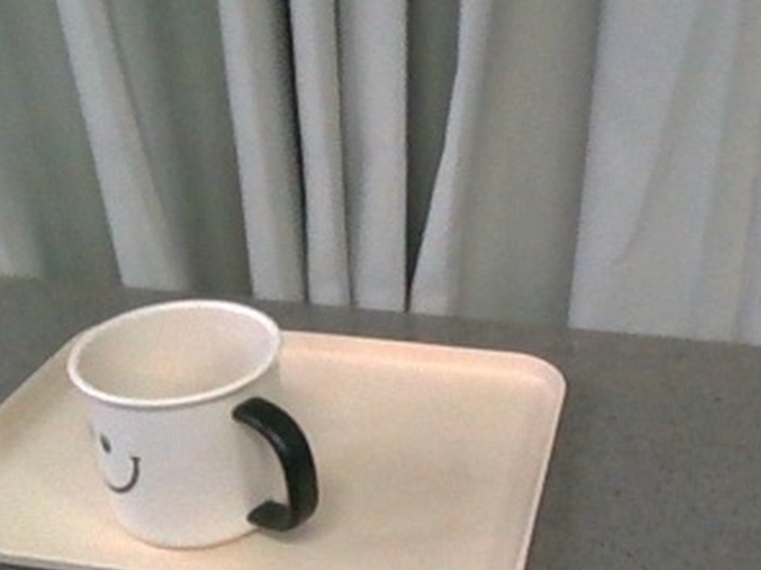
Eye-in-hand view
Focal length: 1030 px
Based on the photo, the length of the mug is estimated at 123 mm.
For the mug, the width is 84 mm.
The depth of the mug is 438 mm.
